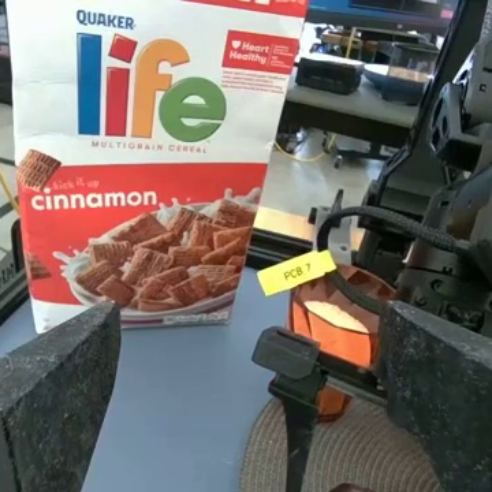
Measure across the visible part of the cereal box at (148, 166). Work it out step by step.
Actual size ≈ 19.1 cm
Opposite edges: (18, 166), (265, 166)
Apparent size = 265 - 18 = 247 px
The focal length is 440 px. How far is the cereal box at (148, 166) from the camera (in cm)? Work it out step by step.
Distance from the camera = focal length × actual size / apparent size = 440 × 19.1 / 247 = 34.0 cm
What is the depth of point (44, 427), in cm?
6.9
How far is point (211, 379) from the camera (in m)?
0.399
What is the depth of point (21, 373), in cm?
6.9
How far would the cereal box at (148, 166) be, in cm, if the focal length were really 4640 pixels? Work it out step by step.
Distance from the camera = focal length × actual size / apparent size = 4640 × 19.1 / 247 = 358.8 cm
